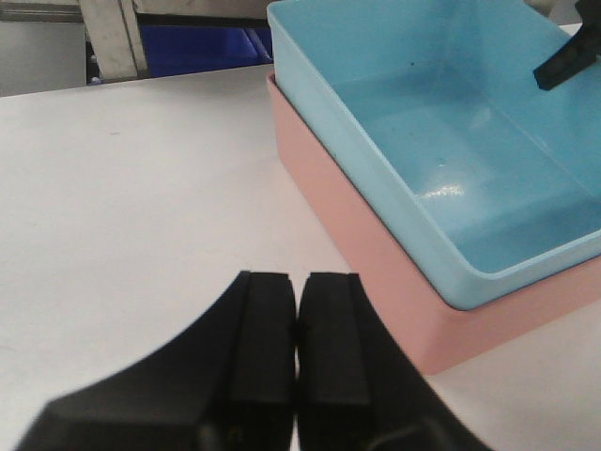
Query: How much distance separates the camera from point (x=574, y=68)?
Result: Approximately 14.5 inches.
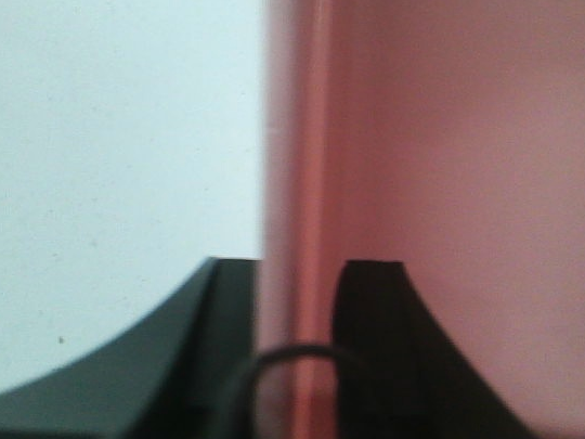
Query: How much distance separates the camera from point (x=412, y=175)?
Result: Approximately 6.5 inches.
